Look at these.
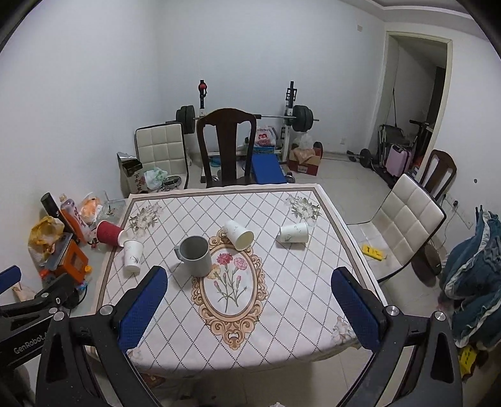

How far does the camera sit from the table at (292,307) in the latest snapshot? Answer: 47.3cm.
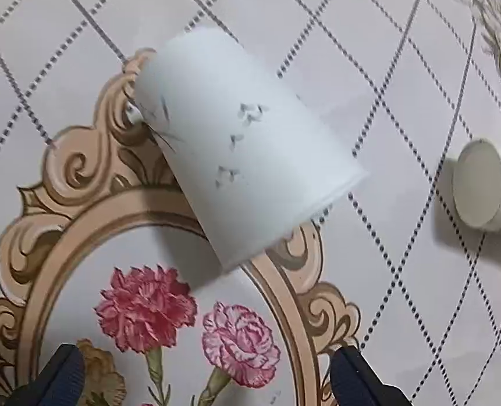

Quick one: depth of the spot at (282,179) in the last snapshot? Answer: 11.5cm.
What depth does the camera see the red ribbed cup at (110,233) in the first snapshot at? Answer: 55.4cm.
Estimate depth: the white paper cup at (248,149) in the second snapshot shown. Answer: 11.8cm.
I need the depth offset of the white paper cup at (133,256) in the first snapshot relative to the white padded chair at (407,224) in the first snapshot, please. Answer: -35.7cm.
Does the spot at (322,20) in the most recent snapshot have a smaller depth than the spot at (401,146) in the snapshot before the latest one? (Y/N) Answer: Y.
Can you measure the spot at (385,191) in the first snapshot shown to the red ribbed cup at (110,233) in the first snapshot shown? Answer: 293.3cm.
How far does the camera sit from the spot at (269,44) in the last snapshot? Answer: 19.4cm.
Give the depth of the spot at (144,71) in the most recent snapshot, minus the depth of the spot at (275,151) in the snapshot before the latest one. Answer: -227.7cm.
